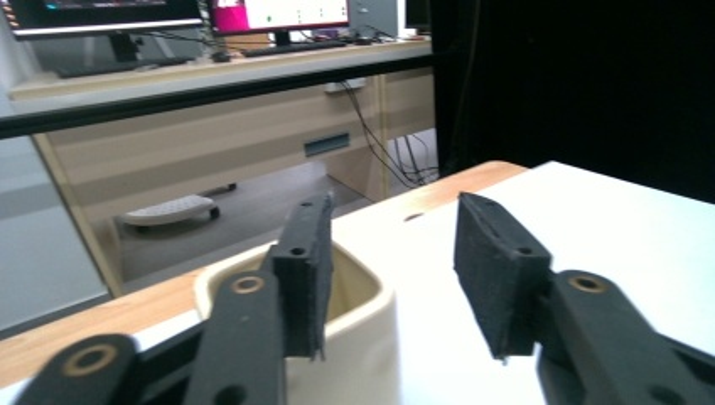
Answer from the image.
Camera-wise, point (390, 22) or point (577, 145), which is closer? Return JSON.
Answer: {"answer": "point (577, 145)"}
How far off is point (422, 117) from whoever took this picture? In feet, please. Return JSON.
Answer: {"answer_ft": 5.7}
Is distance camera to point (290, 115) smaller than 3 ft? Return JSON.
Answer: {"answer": false}
